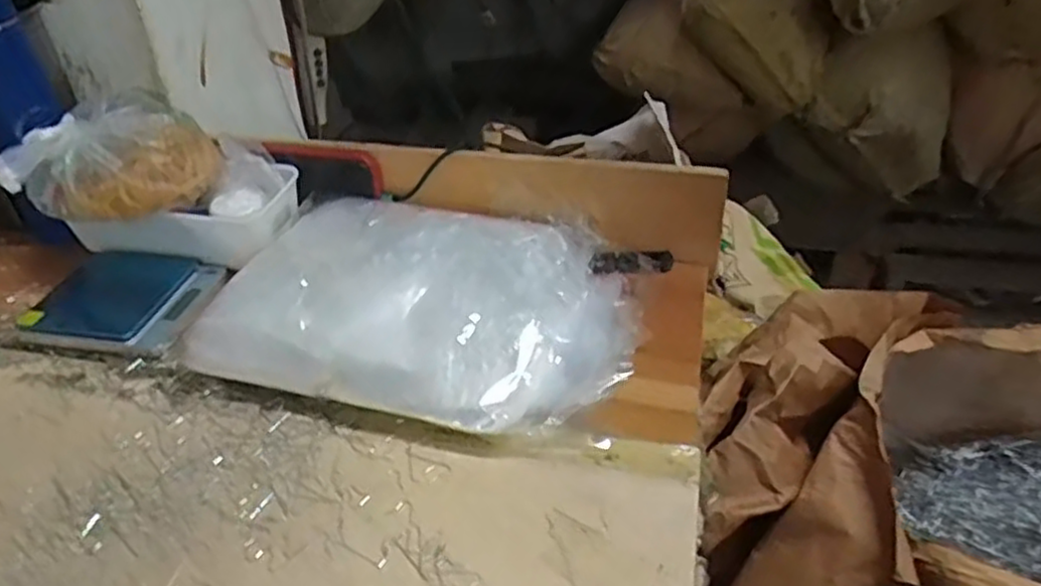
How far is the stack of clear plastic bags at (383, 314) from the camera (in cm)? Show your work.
Endpoints: (201, 314), (631, 373)
Physical span ≈ 31.7 cm
Span in the image = sqrt((631 - 201)^2 + (373 - 314)^2) = 434 px
Focal length ≈ 740 px
Distance = focal length * physical span / span in the image = 740 * 31.7 / 434 = 54.1 cm
